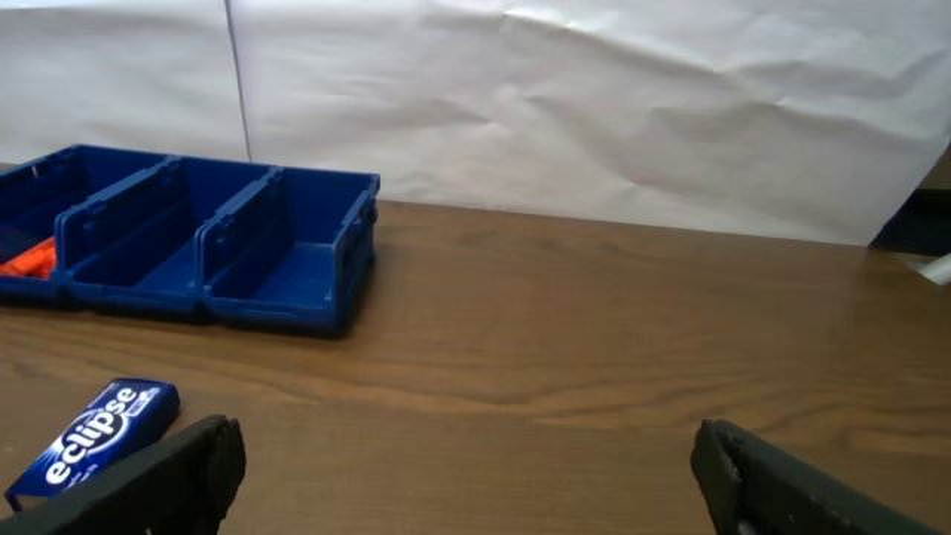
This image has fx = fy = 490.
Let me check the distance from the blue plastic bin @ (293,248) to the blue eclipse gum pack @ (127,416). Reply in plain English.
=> Just about 242 mm.
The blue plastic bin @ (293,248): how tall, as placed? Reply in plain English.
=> I'd say 86 mm.
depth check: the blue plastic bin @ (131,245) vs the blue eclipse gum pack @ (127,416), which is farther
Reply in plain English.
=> That's the blue plastic bin.
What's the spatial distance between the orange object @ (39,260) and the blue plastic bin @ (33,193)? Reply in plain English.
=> My estimate is 66 mm.
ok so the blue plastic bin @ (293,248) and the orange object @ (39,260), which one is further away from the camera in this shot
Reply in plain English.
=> My answer is the blue plastic bin.
